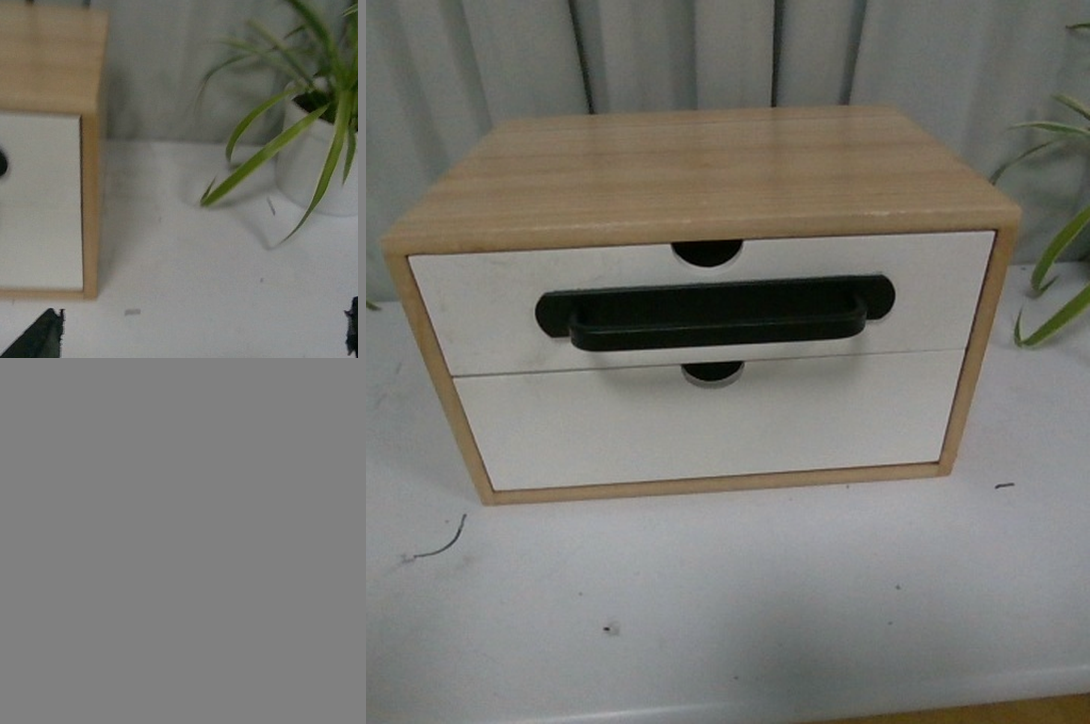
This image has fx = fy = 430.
Measured from the fingertips, the potted plant located at (343, 147) is 43.3 cm away.
